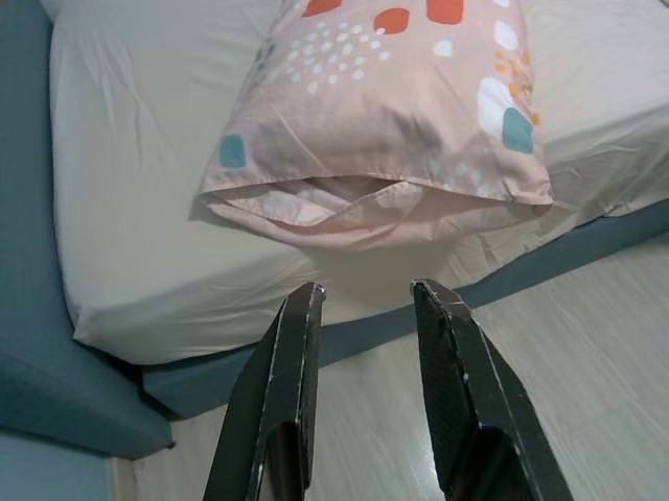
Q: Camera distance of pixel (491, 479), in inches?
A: approximately 2.7 inches
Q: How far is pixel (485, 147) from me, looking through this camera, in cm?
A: approximately 46.5 centimeters
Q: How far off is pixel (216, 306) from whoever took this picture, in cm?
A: approximately 55.5 centimeters
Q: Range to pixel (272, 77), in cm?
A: approximately 53.0 centimeters
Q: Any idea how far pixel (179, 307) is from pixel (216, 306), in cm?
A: approximately 4.7 centimeters
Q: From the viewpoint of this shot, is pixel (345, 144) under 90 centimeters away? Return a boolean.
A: true
